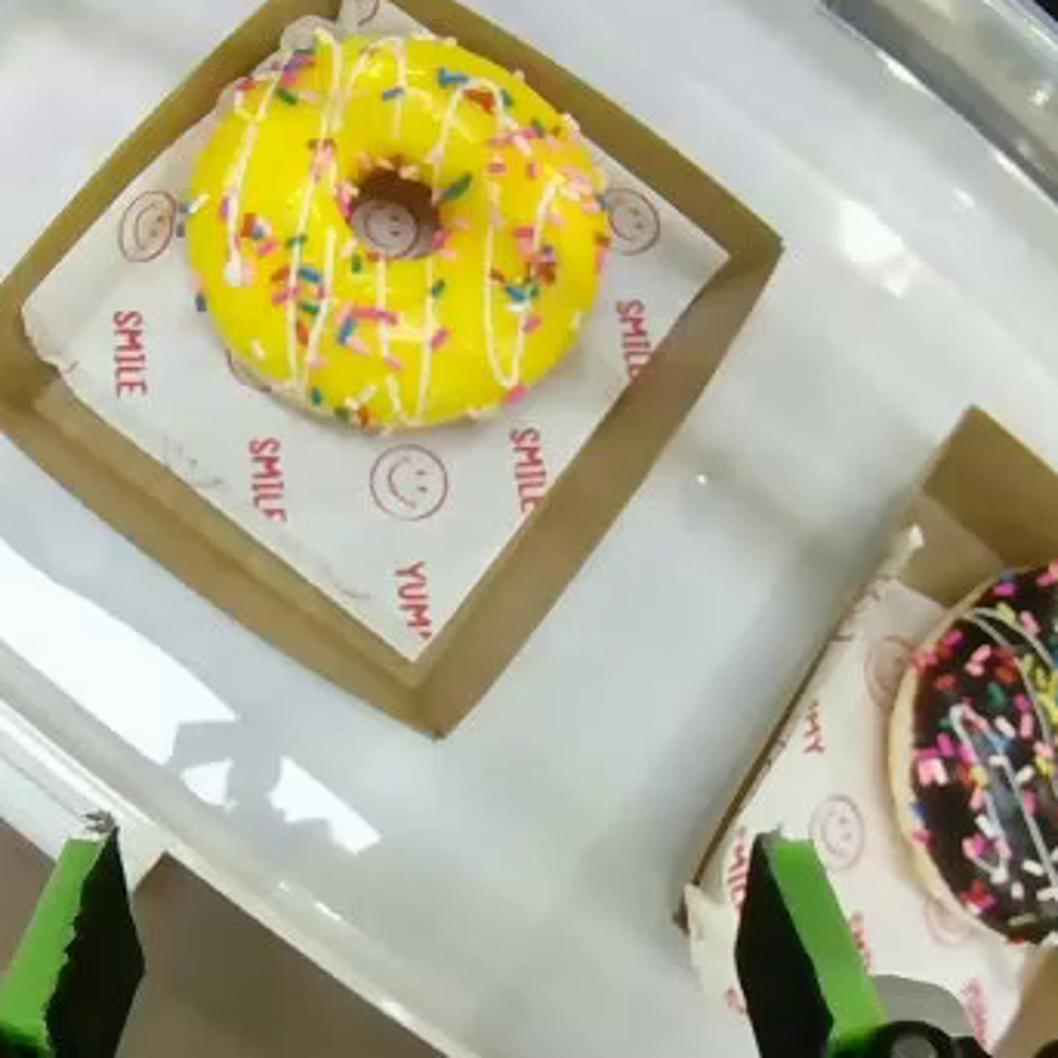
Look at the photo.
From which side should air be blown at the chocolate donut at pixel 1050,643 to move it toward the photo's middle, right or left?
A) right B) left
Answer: A
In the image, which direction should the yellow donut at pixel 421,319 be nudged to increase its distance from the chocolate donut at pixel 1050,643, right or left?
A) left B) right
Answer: A
